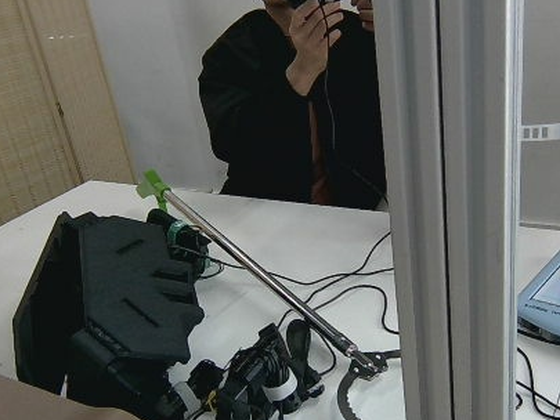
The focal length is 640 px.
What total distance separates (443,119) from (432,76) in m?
0.02

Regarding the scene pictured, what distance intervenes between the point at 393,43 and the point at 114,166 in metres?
2.32

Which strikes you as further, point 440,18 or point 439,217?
point 439,217

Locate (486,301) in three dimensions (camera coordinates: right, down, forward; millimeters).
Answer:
(108, 48, 327)

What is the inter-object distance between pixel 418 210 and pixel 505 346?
88 millimetres

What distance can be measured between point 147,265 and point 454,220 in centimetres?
60.2

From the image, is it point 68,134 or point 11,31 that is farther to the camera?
point 68,134

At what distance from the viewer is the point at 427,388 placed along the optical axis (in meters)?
0.38

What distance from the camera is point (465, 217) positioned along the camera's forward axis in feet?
1.02

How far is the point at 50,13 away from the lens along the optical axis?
7.132 feet

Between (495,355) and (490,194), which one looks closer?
(490,194)

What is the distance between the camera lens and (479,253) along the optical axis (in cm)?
31.8

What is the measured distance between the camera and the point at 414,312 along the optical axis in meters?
0.35

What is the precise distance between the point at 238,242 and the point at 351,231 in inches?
8.34

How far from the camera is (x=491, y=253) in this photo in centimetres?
31.2

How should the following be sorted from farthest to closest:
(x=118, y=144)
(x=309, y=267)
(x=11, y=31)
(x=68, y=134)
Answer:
(x=118, y=144)
(x=68, y=134)
(x=11, y=31)
(x=309, y=267)

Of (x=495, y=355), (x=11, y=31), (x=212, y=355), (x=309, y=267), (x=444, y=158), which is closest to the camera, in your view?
(x=444, y=158)

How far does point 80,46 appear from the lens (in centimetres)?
230.2

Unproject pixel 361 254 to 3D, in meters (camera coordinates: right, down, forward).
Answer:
(0.139, 0.076, 1.079)

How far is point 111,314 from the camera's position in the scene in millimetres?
755

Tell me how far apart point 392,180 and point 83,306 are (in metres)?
0.53

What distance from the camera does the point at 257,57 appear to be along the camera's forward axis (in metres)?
1.38

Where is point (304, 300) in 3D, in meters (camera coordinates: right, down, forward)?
(0.038, 0.140, 0.979)
